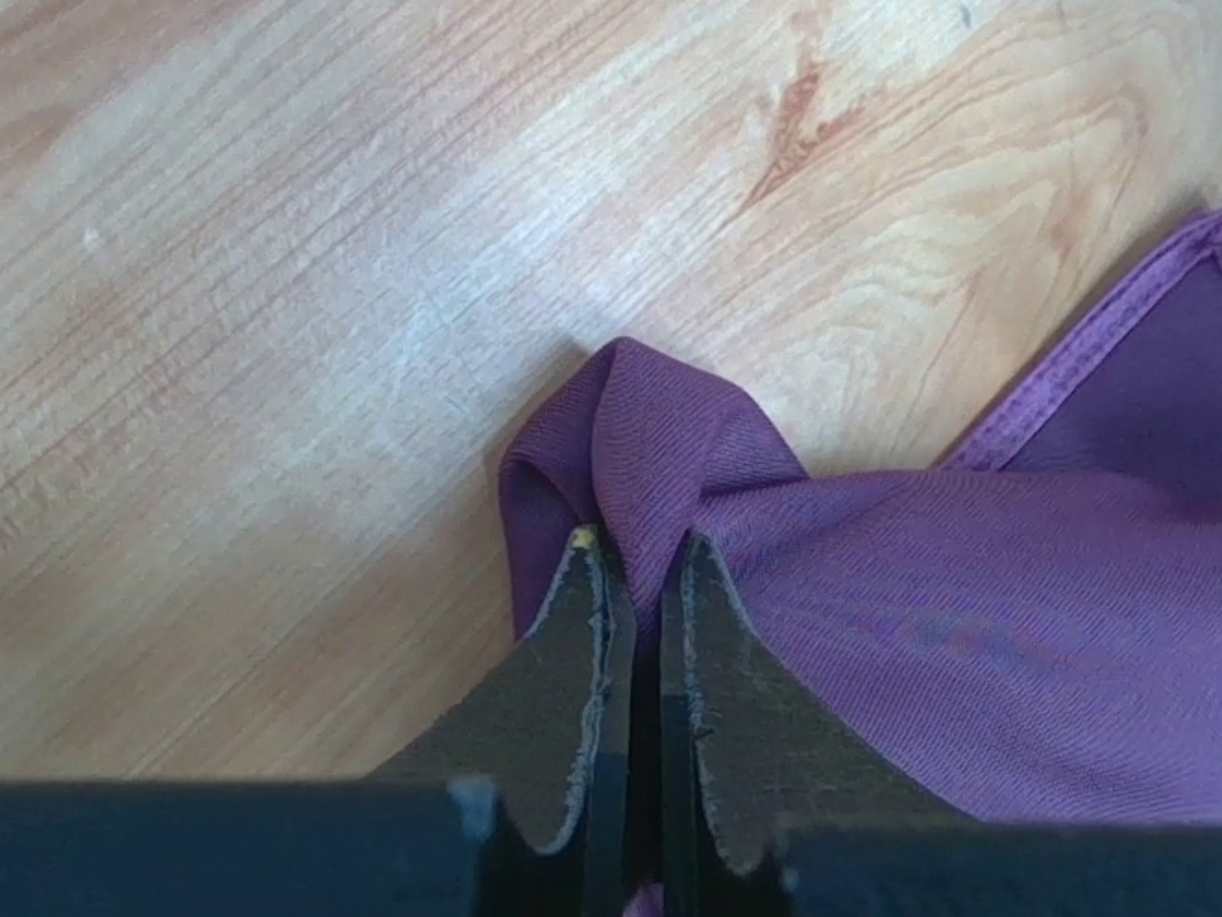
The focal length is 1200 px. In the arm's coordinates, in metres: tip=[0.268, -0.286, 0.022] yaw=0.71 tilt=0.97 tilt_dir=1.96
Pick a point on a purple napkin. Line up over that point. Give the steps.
Purple napkin: pixel (1121, 618)
Going straight down, the gripper lands at: (606, 556)
Offset right in the picture ≈ 0.065 m
Offset up in the picture ≈ -0.009 m
Picture right, in the arm's axes = (cos(yaw), sin(yaw)) = (cos(0.71), sin(0.71)) = (0.758, 0.652)
Picture up, in the arm's axes = (-sin(yaw), cos(yaw)) = (-0.652, 0.758)
Move = offset right · picture right + offset up · picture up = 0.065 · (0.758, 0.652) + (-0.009) · (-0.652, 0.758) = (0.055, 0.036) m
New position = tip + move = (0.268, -0.286) + (0.055, 0.036) = (0.323, -0.250) m
Length of the move = √(0.055² + 0.036²) = 0.066 m
Lined up before the move (within 0.02 m)? 0.066 ≥ 0.02, so no
